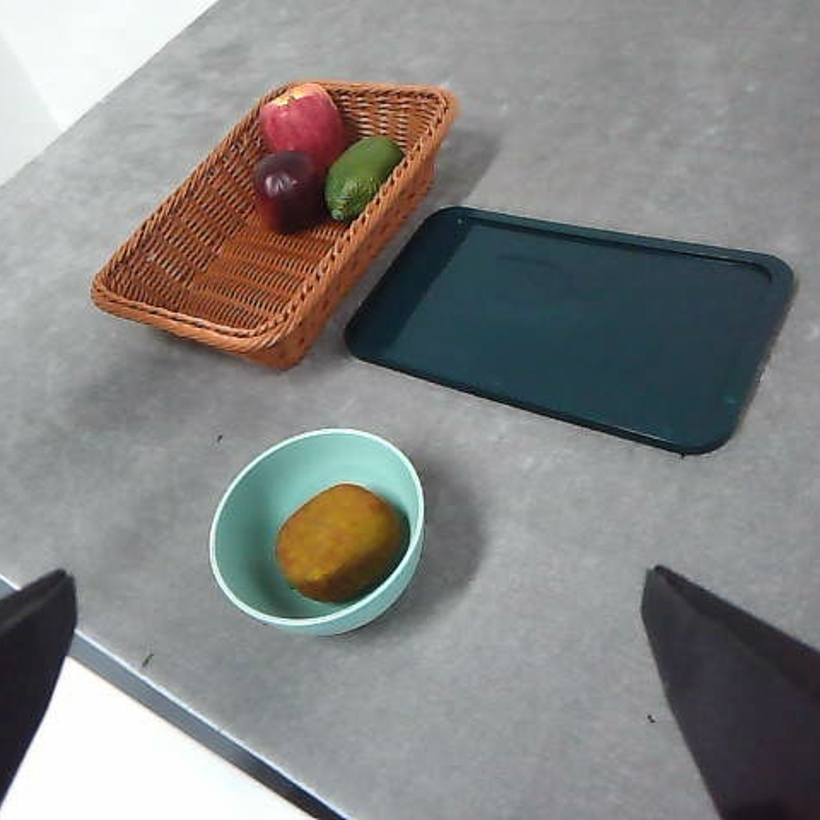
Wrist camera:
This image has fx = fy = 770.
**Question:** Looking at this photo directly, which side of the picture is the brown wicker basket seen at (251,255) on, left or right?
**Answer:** left

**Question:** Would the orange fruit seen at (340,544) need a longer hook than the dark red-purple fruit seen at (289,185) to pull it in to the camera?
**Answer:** no

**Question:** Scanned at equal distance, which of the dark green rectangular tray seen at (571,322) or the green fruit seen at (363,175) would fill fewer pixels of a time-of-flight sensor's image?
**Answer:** the green fruit

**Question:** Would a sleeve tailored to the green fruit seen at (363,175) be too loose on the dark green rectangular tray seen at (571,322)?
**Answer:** no

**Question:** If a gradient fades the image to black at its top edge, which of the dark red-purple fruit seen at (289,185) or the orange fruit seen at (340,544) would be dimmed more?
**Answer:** the dark red-purple fruit

